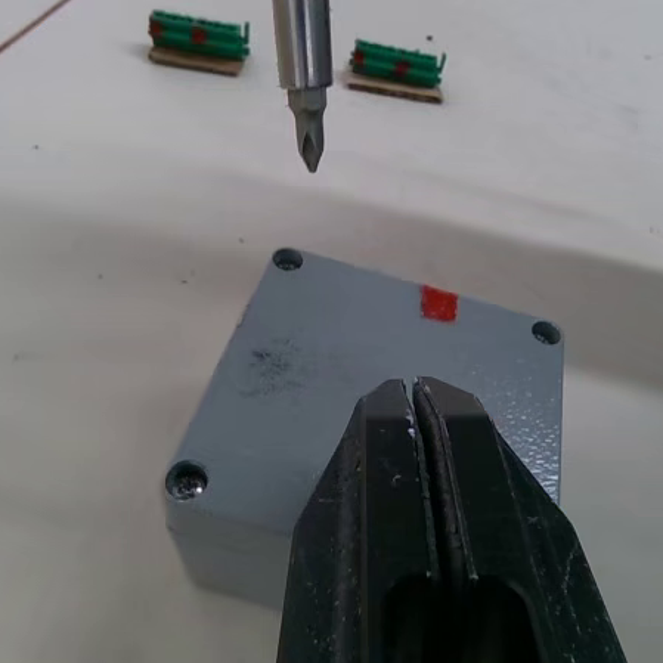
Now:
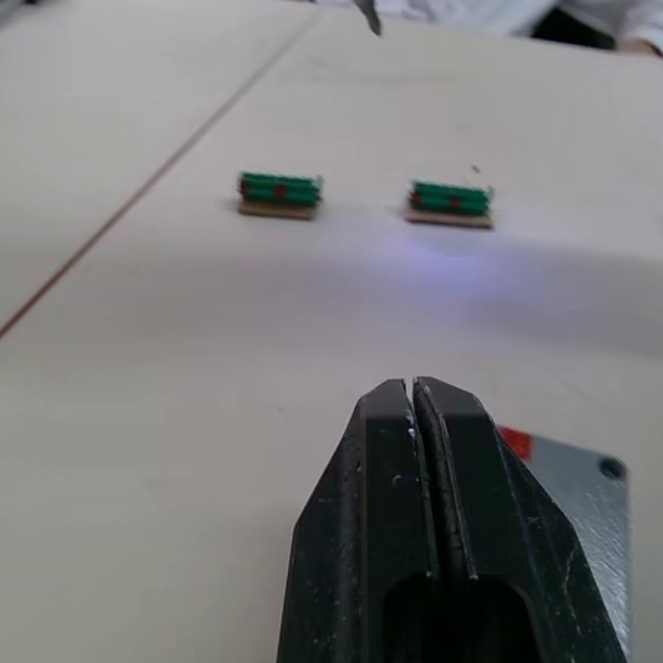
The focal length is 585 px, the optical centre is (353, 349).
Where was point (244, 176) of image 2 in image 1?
[156, 15]
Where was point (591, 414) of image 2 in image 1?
[531, 299]
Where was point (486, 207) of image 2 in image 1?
[436, 77]
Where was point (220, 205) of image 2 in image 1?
[128, 50]
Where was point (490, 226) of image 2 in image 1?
[439, 99]
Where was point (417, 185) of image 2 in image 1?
[359, 44]
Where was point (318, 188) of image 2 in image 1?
[244, 37]
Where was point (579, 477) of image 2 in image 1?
[509, 344]
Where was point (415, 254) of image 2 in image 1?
[352, 121]
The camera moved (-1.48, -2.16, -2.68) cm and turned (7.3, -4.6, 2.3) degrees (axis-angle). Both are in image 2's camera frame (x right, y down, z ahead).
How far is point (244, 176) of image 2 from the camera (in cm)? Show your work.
Match in image 1: (156, 15)
Lens distortion: small
Corrected for the turn = (156, 15) rotated by (-7.3, 4.6, -2.3) degrees = (206, 120)
Disparity in y = 120 − 176 = -56 px
Pixels from centre = 120 − 349 = -229 px
Depth = (focal length × move down − pixels from centre × move ahead) ÷ disparity = (585 × (-2.16) − (-229) × (-2.68)) ÷ (-56) = (-1263.6 − 613.72) ÷ (-56) = -1877.32 ÷ (-56) = 33.5 cm
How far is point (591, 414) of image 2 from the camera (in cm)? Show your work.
Match in image 1: (531, 299)
Lens distortion: small
Corrected for the turn = (531, 299) rotated by (-7.3, 4.6, -2.3) degrees = (582, 365)
Disparity in y = 365 − 414 = -49 px
Pixels from centre = 365 − 349 = 16 px
Depth = (focal length × move down − pixels from centre × move ahead) ÷ disparity = (585 × (-2.16) − 16 × (-2.68)) ÷ (-49) = (-1263.6 − (-42.88)) ÷ (-49) = -1220.72 ÷ (-49) = 24.9 cm
